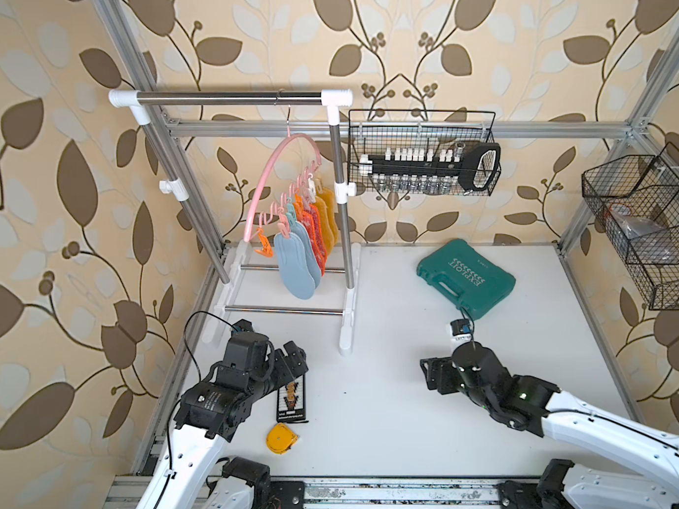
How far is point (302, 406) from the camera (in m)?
0.875
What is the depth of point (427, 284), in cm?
111.9
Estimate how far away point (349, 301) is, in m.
1.041
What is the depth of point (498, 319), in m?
1.045
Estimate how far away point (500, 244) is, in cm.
126.0
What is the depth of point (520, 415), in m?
0.561
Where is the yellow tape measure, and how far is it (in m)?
(280, 439), 0.824 m
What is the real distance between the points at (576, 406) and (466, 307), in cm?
49.6
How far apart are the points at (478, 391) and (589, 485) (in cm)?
22.6
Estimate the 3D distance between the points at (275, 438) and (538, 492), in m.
0.550
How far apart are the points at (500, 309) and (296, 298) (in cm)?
58.6
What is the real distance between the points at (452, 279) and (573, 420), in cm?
59.5
